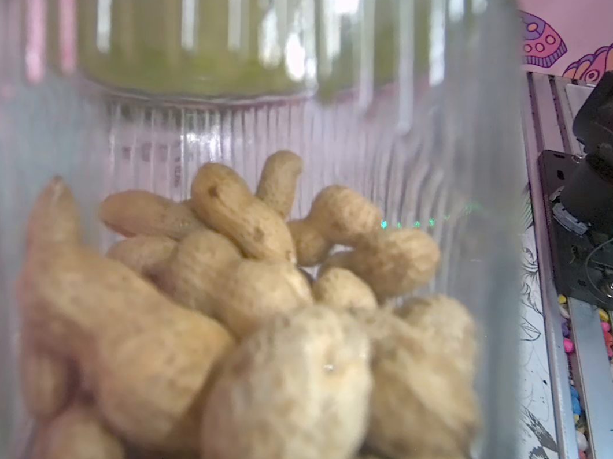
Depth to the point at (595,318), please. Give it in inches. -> 15.8 in.
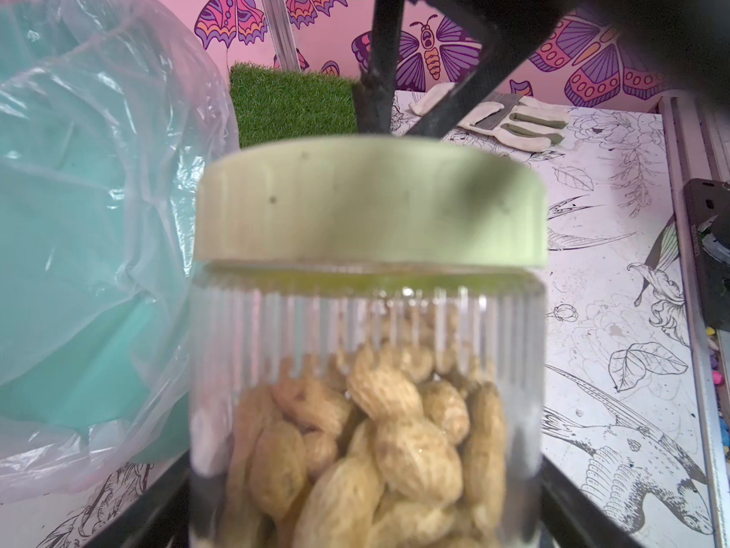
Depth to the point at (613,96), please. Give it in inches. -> 20.6 in.
